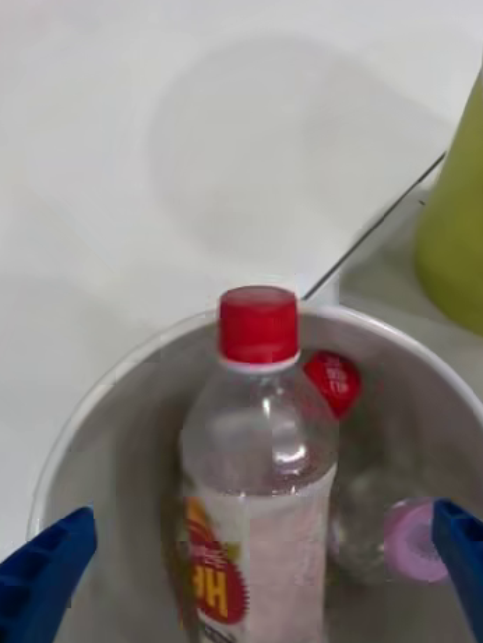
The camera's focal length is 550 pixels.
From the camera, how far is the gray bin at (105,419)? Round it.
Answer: 10 inches
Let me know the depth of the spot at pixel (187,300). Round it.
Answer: 19 inches
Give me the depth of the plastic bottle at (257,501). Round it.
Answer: 8 inches
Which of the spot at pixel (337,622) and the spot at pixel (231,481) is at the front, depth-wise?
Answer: The spot at pixel (231,481)
